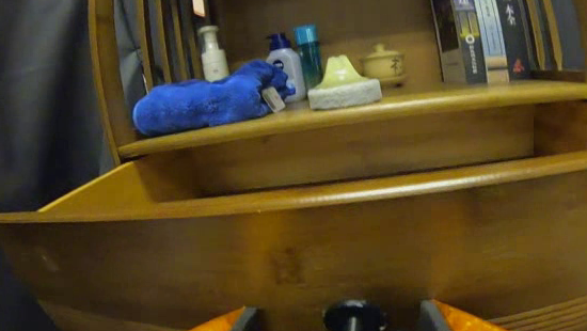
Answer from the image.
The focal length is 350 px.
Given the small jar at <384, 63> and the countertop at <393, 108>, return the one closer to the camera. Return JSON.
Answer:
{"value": "countertop"}
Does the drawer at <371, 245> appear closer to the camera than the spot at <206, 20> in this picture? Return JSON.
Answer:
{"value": true}
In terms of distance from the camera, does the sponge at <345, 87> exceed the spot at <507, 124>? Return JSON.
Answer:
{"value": false}
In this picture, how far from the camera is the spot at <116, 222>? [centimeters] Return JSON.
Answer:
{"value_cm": 16.3}
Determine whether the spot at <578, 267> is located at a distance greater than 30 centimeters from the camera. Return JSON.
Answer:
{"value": false}
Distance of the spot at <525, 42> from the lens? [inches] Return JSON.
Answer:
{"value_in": 15.3}
